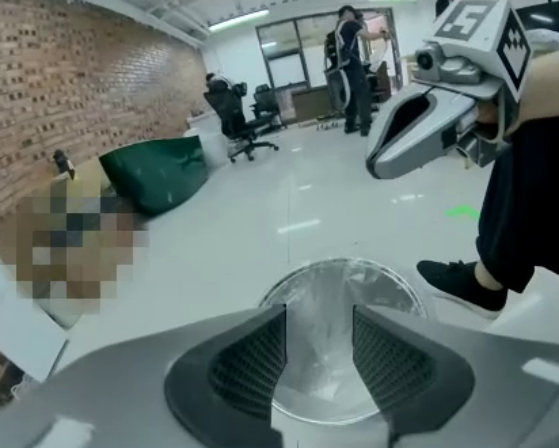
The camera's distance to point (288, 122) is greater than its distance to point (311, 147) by two hundred forty-four centimetres.
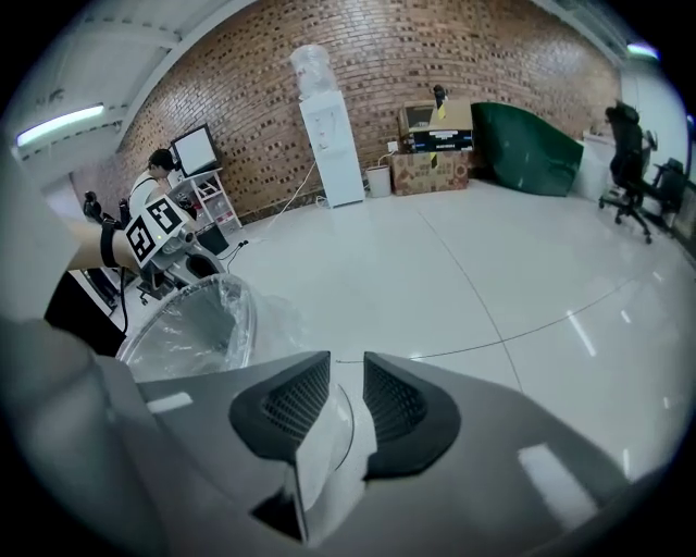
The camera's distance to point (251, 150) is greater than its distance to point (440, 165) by thirty-two centimetres.
